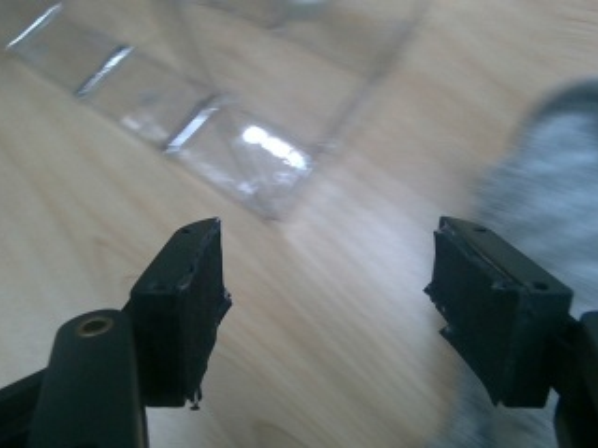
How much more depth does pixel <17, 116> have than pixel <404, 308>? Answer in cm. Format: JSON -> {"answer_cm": 7.1}
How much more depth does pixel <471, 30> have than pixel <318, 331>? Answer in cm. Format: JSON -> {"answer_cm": 4.3}
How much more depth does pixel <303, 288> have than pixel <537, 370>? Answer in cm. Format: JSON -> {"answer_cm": 12.3}
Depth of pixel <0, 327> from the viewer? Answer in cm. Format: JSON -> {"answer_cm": 20.9}
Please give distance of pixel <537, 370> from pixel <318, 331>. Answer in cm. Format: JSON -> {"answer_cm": 12.3}
